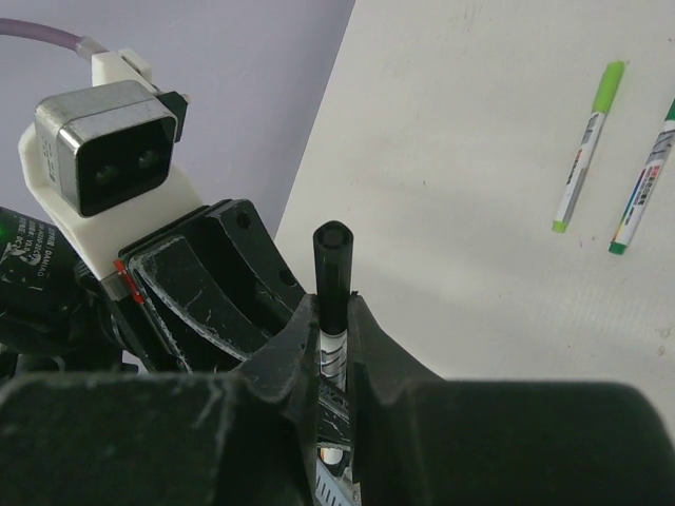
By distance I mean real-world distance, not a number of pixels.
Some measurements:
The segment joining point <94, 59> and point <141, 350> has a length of 12.5 centimetres.
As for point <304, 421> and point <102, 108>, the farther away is point <102, 108>.
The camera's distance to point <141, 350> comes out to 17.5 centimetres.
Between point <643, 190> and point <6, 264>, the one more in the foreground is point <6, 264>.
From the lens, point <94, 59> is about 17.1 centimetres away.
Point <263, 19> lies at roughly 67.8 centimetres from the camera.
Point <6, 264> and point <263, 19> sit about 63.6 centimetres from each other.
